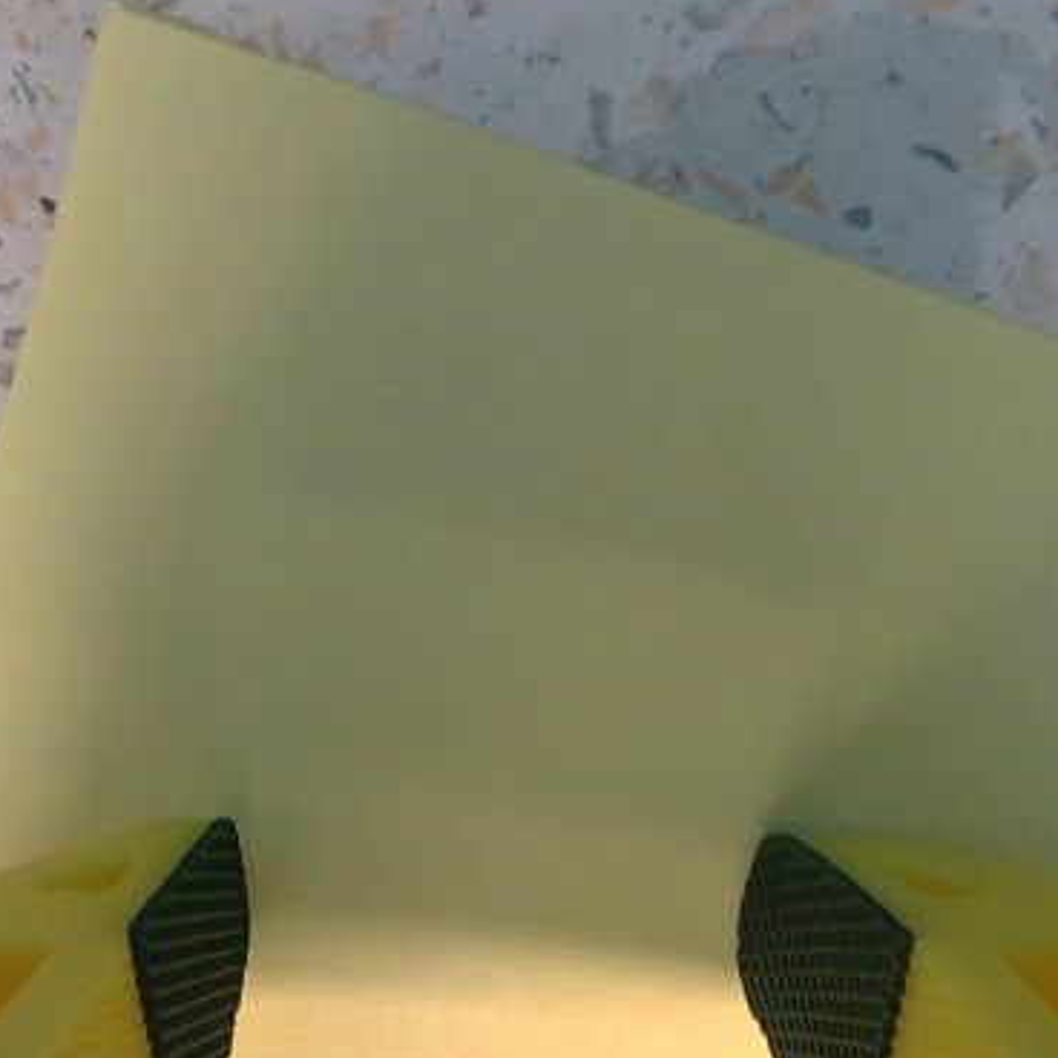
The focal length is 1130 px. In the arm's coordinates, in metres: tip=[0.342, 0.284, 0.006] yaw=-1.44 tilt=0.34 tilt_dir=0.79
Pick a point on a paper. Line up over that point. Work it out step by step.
Paper: at (487, 521)
Where the gripper would land: (512, 878)
Offset right in the picture ≈ -0.001 m
Offset up in the picture ≈ 0.030 m
Picture right, in the arm's axes = (cos(yaw), sin(yaw)) = (cos(-1.44), sin(-1.44)) = (0.130, -0.991)
Picture up, in the arm's axes = (-sin(yaw), cos(yaw)) = (0.991, 0.130)
Move = offset right * picture right + offset up * picture up = -0.001 * (0.130, -0.991) + 0.030 * (0.991, 0.130) = (0.030, 0.005) m
Target = tip + move = (0.342, 0.284) + (0.030, 0.005) = (0.372, 0.289) m
Length of the move = sqrt(0.030^2 + 0.005^2) = 0.030 m
Lined up before moving (within 0.02 m)? 0.030 >= 0.02, so no
